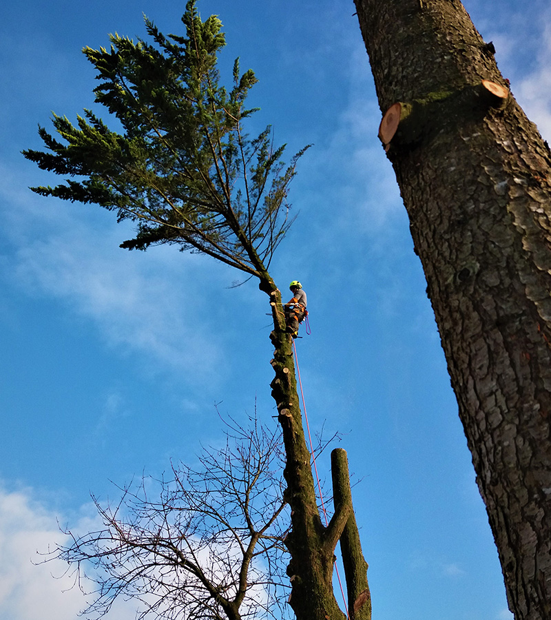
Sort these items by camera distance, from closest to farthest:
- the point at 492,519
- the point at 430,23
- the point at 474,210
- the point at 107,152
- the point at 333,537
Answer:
the point at 492,519
the point at 474,210
the point at 430,23
the point at 333,537
the point at 107,152

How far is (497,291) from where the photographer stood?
4.75ft

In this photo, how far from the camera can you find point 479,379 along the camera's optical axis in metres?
1.42

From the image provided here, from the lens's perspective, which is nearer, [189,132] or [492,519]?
[492,519]

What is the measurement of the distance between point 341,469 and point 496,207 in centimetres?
475

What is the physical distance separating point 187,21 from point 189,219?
2580mm

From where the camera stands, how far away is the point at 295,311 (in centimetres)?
747

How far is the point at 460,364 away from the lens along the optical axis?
1508 millimetres

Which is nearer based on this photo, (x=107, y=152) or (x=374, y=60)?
(x=374, y=60)

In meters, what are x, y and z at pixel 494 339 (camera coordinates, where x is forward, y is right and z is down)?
(1.41, 0.58, 0.08)

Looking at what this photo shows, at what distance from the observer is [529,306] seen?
4.54 feet

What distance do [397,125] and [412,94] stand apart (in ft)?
0.86

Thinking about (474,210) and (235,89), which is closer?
(474,210)

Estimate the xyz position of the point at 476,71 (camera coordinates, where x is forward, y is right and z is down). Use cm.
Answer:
(195, 74, -87)

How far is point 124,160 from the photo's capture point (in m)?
6.90

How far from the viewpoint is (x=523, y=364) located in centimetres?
133

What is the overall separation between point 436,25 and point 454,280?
1230mm

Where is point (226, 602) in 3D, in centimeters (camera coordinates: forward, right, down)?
(567, -52, 312)

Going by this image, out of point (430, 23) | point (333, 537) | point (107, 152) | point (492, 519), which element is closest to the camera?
point (492, 519)

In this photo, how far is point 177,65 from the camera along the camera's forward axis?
7074 mm

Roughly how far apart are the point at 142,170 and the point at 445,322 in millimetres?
6165

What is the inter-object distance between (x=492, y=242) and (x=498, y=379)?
0.40 metres

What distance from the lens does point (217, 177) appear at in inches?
292
